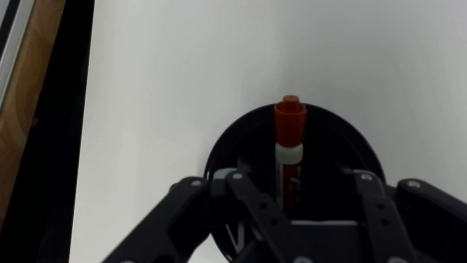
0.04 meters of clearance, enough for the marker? yes
